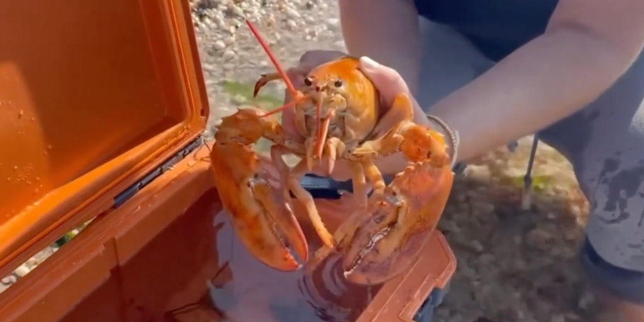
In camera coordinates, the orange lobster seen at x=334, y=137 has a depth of 114.1 cm.
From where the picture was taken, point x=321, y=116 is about 111.9 cm away.
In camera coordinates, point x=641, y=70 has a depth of 153.2 cm.
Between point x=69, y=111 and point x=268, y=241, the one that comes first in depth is point x=268, y=241.
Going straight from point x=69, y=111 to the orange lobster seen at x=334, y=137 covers 38.6 cm.
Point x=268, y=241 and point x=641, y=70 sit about 63.1 cm from each other.
